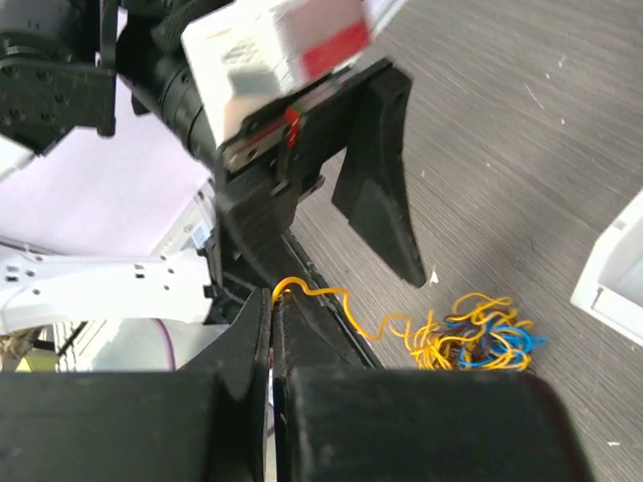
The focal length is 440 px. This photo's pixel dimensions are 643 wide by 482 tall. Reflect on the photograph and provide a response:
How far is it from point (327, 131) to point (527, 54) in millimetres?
367

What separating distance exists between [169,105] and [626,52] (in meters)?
0.414

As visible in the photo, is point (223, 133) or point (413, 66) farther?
point (413, 66)

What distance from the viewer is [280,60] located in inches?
5.29

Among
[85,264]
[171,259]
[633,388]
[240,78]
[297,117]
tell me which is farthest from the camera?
[171,259]

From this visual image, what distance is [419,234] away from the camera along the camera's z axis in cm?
47.9

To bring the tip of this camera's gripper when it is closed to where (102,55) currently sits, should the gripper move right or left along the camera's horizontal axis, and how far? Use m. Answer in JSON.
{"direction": "left", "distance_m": 0.084}

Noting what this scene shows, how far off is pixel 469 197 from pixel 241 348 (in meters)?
0.410

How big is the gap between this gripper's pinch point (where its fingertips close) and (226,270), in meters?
0.079

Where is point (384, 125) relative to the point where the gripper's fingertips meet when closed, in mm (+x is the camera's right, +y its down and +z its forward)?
(46, -74, 59)

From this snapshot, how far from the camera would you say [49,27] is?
0.182 m

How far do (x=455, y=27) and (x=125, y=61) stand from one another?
43.8 centimetres

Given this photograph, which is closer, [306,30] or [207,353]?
[207,353]

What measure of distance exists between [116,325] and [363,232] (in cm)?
67.5

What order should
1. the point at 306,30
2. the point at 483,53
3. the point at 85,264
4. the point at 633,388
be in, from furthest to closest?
1. the point at 483,53
2. the point at 85,264
3. the point at 633,388
4. the point at 306,30

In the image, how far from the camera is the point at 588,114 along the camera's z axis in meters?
0.418

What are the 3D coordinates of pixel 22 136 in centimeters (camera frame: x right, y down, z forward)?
(-15.4, -5.4, 20.9)

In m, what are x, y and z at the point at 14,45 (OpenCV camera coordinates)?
(-0.133, -0.085, 0.176)

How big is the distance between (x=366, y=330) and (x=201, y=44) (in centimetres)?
38.4

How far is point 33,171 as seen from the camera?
1.895ft

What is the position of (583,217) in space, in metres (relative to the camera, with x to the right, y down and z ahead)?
(0.223, -0.020, 0.393)

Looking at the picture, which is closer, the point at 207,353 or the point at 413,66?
the point at 207,353

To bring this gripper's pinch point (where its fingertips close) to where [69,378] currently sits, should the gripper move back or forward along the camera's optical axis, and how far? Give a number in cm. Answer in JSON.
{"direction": "back", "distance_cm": 11.6}

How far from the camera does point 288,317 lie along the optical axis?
0.113 metres

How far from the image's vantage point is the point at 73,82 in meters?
0.191

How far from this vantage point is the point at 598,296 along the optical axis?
1.088 feet

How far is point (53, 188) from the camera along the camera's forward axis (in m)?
0.608
